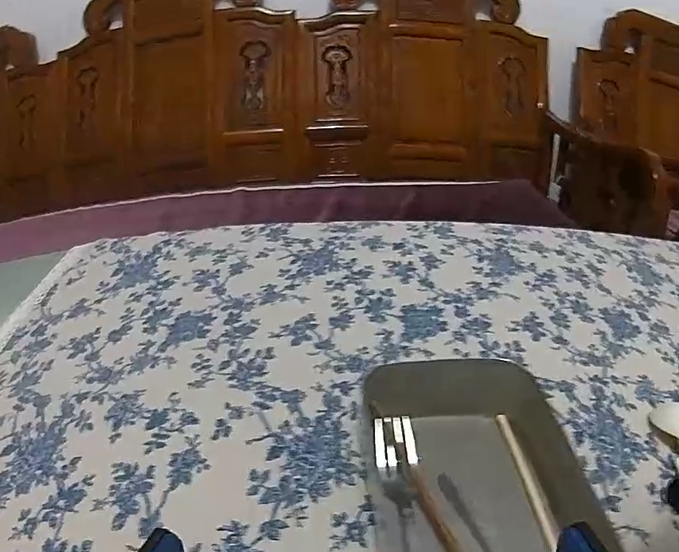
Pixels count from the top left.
Operator: Tell me the distance between the surface at (403, 343) and the surface at (433, 531).
Options: 20.3 centimeters | 39.7 centimeters
Robot: 20.3 centimeters
Operator: Depth estimate for the surface at (638, 241), please.
Options: 72.4 centimeters | 159.0 centimeters
Robot: 72.4 centimeters
Operator: Distance from camera to the surface at (403, 343) minus distance to the surface at (333, 457): what is it?
Options: 12.3 centimeters | 19.5 centimeters
Robot: 12.3 centimeters
